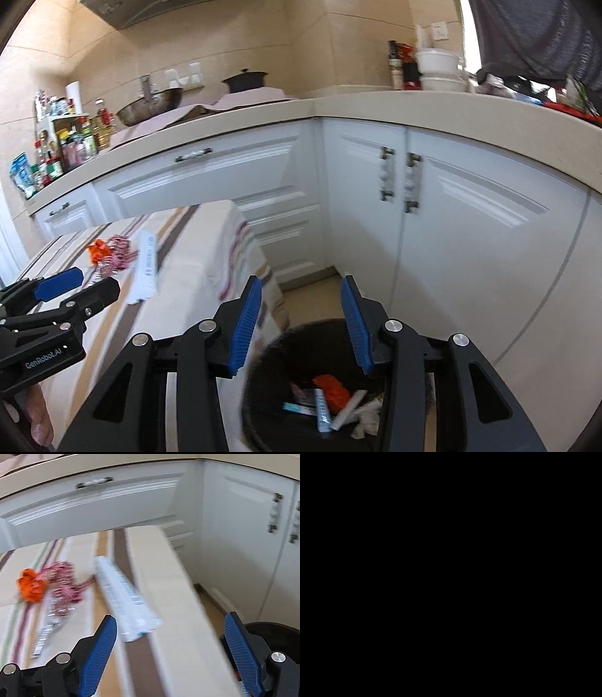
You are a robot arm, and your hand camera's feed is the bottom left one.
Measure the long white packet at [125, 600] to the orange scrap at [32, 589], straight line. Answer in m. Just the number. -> 0.136
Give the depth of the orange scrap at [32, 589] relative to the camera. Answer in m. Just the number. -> 0.242
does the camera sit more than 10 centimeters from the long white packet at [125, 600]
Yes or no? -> yes
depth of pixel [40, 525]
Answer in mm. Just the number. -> 570
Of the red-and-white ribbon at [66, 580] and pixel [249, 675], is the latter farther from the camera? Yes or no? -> no
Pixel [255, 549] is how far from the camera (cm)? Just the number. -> 58.7
